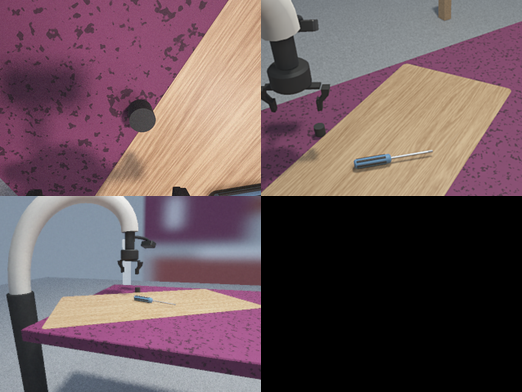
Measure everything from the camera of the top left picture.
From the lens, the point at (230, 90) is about 21.6 centimetres away.
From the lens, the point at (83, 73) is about 20.2 centimetres away.
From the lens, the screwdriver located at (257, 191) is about 24.6 centimetres away.
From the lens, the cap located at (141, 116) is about 19.6 centimetres away.
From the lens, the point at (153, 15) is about 18.9 centimetres away.
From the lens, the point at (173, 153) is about 23.8 centimetres away.
